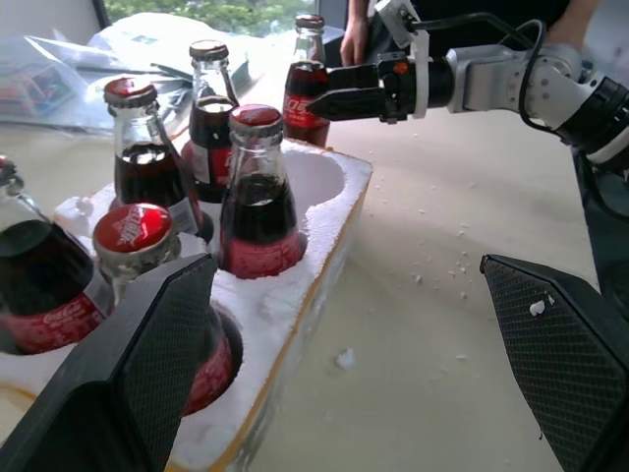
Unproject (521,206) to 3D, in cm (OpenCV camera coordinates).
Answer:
(24.7, -3.8, 45.6)

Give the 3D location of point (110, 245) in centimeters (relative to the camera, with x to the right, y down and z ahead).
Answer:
(-6.9, 0.2, 13.0)

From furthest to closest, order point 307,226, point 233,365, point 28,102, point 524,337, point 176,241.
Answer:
1. point 28,102
2. point 307,226
3. point 233,365
4. point 176,241
5. point 524,337

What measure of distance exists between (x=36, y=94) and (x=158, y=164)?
406 millimetres

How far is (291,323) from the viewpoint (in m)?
0.208

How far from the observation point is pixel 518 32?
12.64 inches

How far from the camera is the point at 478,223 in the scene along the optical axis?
426mm

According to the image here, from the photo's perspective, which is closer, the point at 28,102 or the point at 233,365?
the point at 233,365

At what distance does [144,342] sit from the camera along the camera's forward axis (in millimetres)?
64

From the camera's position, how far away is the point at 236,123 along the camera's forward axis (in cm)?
19.4

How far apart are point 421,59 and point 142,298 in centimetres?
32.5

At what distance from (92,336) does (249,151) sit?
0.491 feet

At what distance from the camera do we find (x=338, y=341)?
30.5 cm

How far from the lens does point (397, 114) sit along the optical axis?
34.7 cm

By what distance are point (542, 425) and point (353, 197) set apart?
0.736 ft

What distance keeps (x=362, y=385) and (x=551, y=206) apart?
0.345m

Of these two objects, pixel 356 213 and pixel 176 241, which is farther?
pixel 356 213

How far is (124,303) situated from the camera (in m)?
0.071

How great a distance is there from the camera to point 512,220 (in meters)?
0.435

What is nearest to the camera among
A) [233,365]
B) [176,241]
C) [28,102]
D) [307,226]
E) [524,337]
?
[524,337]

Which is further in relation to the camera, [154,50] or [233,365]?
[154,50]

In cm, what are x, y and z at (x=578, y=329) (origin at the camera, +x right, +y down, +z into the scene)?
(4.5, 1.5, 6.5)

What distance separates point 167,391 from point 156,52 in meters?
0.688
